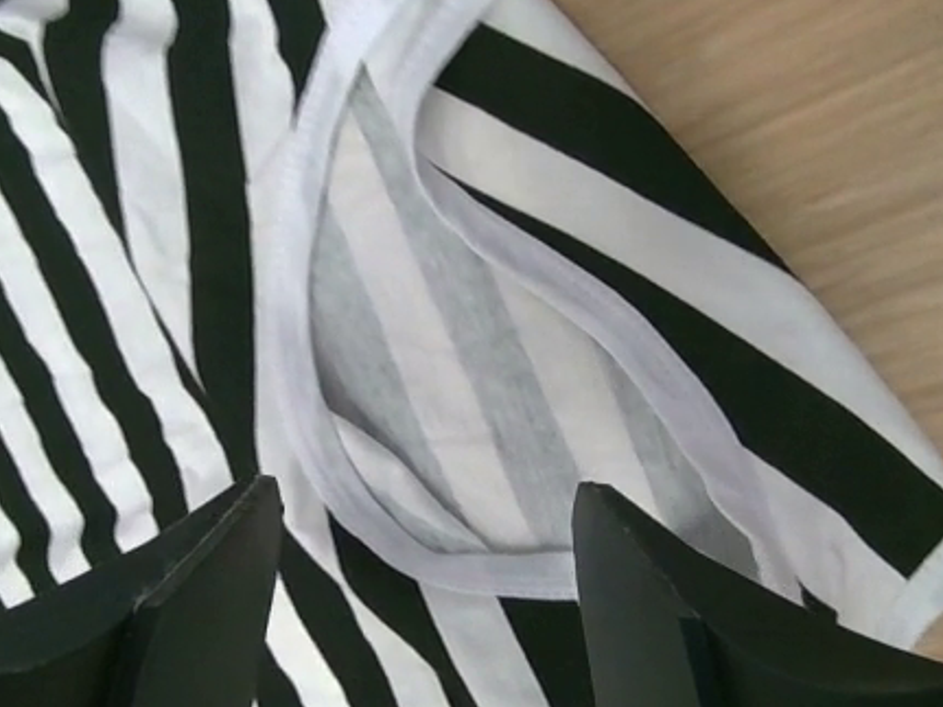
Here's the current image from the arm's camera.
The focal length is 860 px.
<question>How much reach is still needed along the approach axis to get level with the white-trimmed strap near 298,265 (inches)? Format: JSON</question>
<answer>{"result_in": 4.3}</answer>
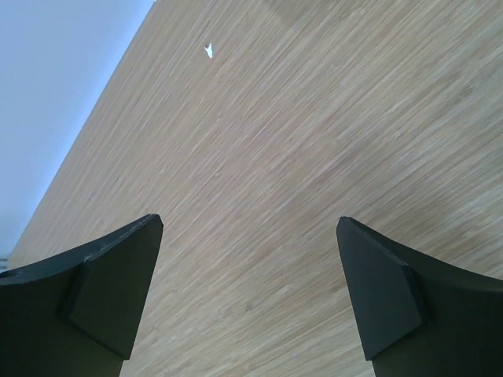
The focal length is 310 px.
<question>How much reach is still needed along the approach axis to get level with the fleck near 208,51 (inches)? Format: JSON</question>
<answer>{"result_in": 10.1}</answer>
